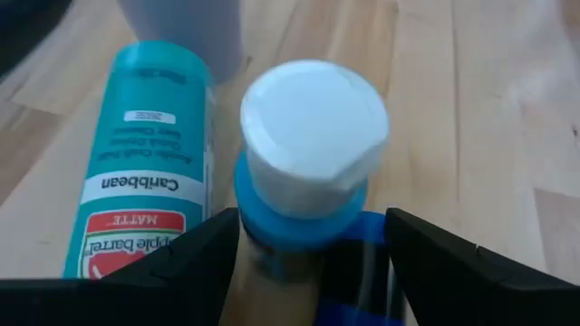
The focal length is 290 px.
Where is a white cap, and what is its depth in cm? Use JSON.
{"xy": [314, 119], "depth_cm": 6.7}
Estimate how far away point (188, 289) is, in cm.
6.2
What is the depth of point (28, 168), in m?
0.147
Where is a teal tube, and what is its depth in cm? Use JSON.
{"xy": [148, 181], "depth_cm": 9.9}
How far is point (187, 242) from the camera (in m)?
0.074
